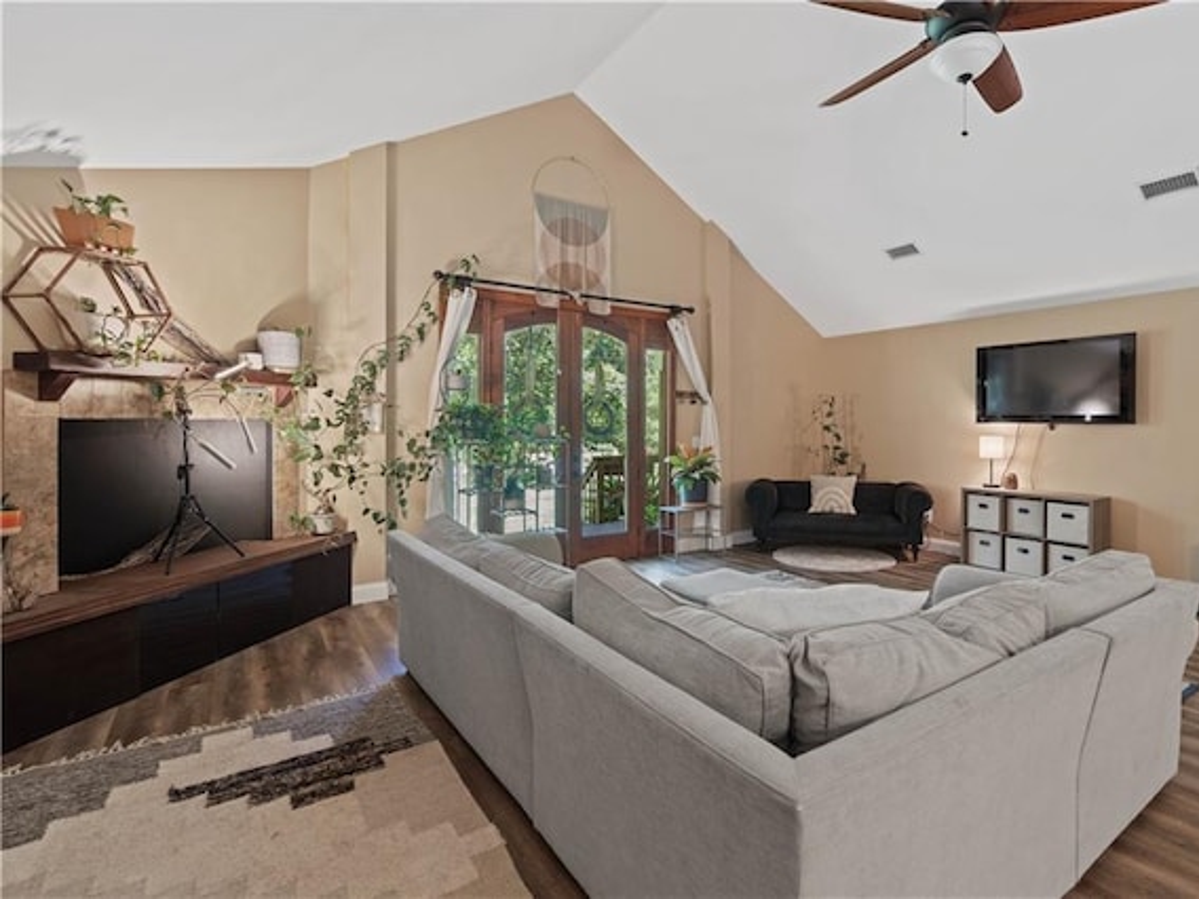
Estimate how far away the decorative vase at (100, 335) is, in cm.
313.5
